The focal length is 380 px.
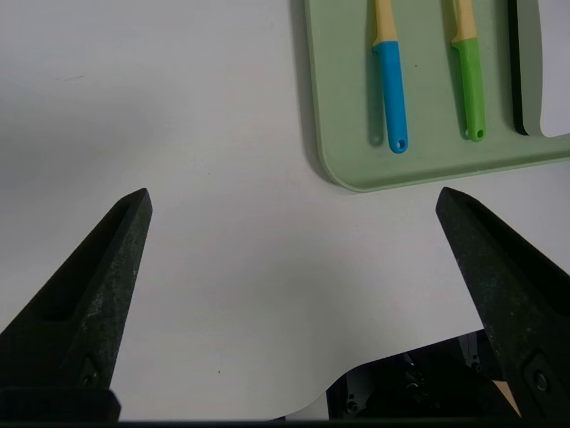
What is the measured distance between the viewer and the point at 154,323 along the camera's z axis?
257 mm

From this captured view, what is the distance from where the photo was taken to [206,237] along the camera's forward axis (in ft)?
0.85

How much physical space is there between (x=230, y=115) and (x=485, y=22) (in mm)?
216

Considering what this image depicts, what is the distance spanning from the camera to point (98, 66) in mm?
223

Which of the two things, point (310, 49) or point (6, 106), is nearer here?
point (6, 106)

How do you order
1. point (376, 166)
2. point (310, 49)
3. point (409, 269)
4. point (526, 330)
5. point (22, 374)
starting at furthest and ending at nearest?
point (409, 269) > point (376, 166) > point (310, 49) > point (526, 330) > point (22, 374)

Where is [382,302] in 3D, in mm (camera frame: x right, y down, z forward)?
(78, 71, 314)

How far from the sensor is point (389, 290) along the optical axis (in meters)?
0.32

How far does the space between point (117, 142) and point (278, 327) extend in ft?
0.57

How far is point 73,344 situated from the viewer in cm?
6.7

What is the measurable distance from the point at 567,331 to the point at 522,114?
0.30 metres

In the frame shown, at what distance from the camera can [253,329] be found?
0.28m

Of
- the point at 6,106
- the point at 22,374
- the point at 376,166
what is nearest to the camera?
the point at 22,374

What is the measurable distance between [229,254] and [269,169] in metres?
0.07

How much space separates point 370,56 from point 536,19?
0.13 m

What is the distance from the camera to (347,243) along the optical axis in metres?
0.30

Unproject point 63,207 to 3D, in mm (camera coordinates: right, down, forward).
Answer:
(-137, -4, 228)

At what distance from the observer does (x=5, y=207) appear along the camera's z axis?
0.714ft

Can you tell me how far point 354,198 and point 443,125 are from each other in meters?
0.09

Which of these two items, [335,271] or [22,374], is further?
[335,271]

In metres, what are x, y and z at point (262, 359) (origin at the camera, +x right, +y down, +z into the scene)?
(-0.018, 0.109, 0.287)

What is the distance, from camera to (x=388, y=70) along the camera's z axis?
10.52 inches

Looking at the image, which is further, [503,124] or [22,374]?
[503,124]
